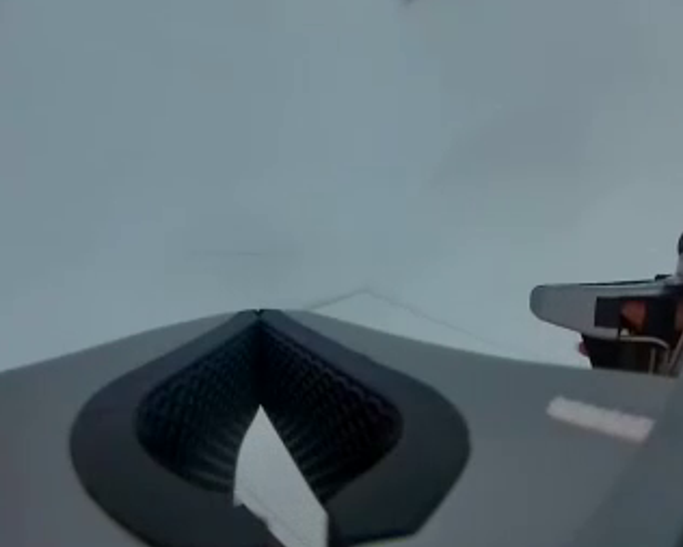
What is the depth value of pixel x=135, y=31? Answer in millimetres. 255mm or so.
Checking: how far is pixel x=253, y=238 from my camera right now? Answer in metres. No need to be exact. Pixel x=253, y=238 sits about 0.53m away.
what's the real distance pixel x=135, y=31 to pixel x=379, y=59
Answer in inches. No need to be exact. Close to 23in.
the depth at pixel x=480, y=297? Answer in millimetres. It's 775mm away.
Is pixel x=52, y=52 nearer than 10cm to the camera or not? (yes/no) No.
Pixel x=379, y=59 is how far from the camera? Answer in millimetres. About 665mm.
